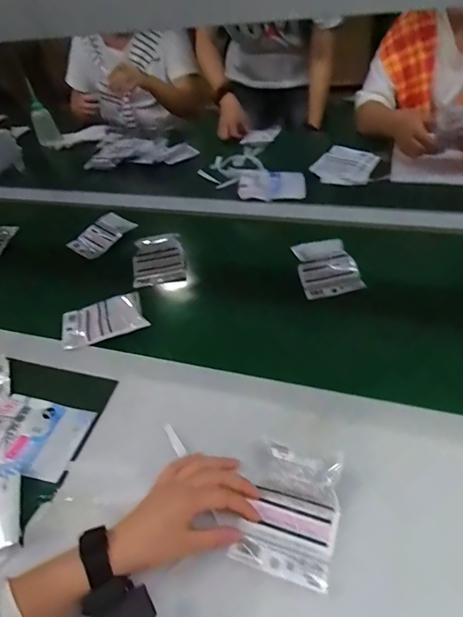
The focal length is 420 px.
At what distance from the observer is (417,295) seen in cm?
69.6

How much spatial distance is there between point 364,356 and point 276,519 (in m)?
0.355

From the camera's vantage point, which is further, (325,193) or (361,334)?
(325,193)

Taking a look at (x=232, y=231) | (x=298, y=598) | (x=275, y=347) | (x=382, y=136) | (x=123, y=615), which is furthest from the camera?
(x=382, y=136)

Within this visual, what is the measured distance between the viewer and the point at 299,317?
68.0cm

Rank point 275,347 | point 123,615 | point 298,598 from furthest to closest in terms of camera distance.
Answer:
point 275,347 > point 298,598 > point 123,615

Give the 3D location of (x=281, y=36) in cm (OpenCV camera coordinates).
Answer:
(13.9, -75.8, 116.4)

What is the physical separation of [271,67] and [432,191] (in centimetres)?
68.1

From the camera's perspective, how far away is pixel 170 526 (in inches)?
15.71

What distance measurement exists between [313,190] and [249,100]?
0.435 meters

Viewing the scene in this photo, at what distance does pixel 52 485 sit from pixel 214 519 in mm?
206

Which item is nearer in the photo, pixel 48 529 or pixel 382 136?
pixel 48 529

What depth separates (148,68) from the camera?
1.325 metres

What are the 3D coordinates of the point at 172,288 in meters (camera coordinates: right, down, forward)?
(-0.112, -0.037, 0.790)

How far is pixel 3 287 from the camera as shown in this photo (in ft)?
3.011

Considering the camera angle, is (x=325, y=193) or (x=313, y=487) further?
(x=325, y=193)

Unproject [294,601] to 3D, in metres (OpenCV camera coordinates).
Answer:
(0.060, 0.282, 0.402)

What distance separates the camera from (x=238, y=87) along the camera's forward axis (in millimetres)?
1210

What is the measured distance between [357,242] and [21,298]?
0.734m

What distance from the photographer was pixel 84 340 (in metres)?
0.646

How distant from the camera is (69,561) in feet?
1.238

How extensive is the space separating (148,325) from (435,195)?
69.4cm

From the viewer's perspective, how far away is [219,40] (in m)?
1.312
